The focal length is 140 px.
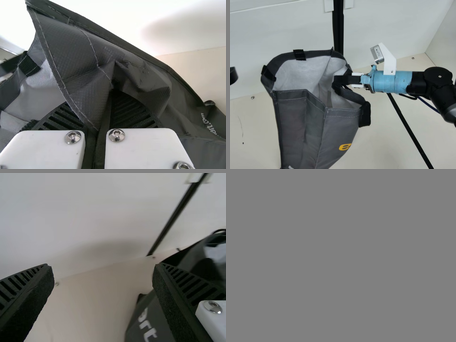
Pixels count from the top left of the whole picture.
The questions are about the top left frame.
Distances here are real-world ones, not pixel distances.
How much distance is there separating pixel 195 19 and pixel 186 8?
3.7cm

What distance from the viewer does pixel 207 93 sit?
0.344m

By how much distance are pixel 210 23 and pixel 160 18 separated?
11.4cm

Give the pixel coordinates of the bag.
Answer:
(85,53)

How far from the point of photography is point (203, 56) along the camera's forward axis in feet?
1.290

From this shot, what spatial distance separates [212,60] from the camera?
1.200ft

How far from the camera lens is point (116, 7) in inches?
15.11

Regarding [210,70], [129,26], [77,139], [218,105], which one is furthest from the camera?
[129,26]

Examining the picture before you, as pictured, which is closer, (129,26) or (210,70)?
(210,70)

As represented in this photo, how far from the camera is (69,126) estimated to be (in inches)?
3.09

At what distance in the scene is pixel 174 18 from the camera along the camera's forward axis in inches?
13.21

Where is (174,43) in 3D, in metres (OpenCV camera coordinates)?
(0.189, -0.128, 0.427)

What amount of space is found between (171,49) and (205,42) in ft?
0.363

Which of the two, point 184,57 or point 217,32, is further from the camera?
point 184,57

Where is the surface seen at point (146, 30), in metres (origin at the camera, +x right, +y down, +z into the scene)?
(0.102, -0.166, 0.427)

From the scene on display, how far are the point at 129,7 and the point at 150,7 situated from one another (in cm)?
6.0

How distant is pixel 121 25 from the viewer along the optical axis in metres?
0.456

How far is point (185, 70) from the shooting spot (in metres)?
0.423
